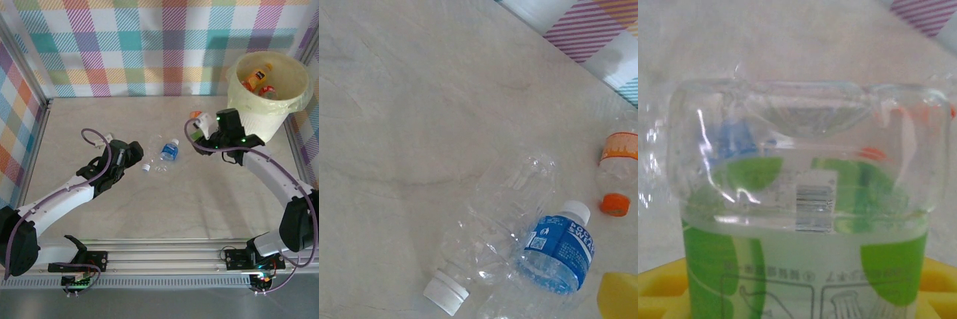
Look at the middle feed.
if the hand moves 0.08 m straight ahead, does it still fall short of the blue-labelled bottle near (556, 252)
yes
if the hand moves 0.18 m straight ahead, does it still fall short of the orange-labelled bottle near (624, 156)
yes
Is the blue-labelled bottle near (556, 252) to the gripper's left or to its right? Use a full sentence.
The lateral correction needed for the blue-labelled bottle near (556, 252) is to the right.
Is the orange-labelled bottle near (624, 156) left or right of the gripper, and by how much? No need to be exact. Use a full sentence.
The lateral offset of the orange-labelled bottle near (624, 156) from the gripper fingertips is 0.23 m right.
